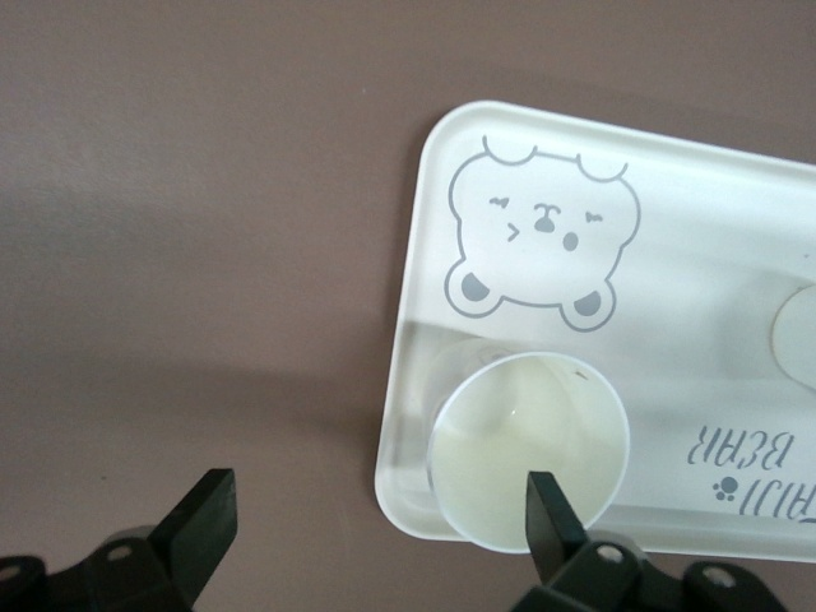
the tray @ <689, 255> above/below tool axis (wrist cam): up 8cm
the tray @ <689, 255> side relative to gripper (left/right): right
the tray @ <689, 255> camera distance: 26cm
